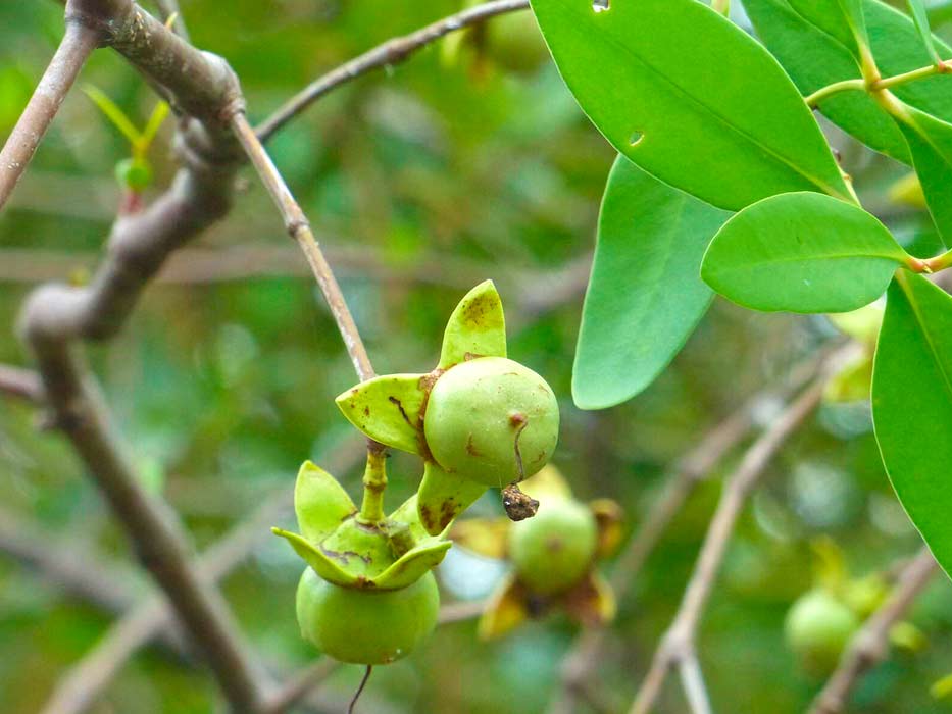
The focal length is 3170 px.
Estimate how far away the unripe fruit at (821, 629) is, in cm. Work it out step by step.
Edges: (844, 601), (800, 659)
Physical size ≈ 2.4 cm
Size in pixels = √((844 - 800)² + (659 - 601)²) = 73 px
Depth = focal length · physical size / size in pixels = 3170 · 2.4 / 73 = 104.2 cm
